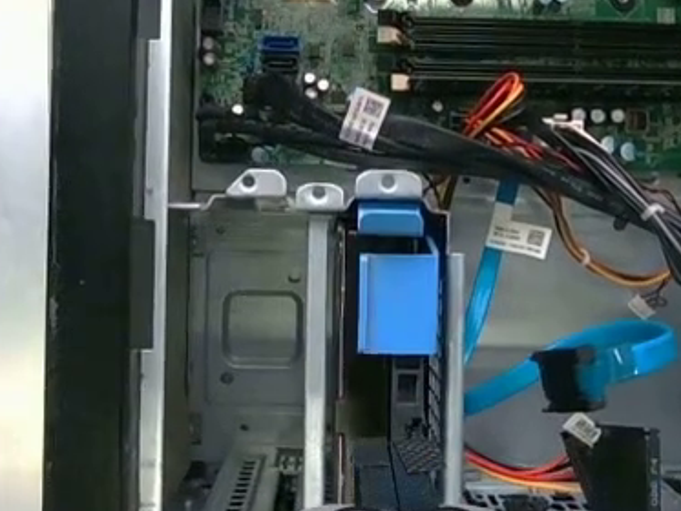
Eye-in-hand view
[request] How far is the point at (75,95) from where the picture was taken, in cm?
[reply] 16.9cm from the camera.
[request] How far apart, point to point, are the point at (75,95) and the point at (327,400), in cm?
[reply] About 10.1cm apart.
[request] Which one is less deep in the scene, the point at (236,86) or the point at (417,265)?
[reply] It looks like the point at (417,265) is nearer.
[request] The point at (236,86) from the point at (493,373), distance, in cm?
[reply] Looks like 18.0cm.
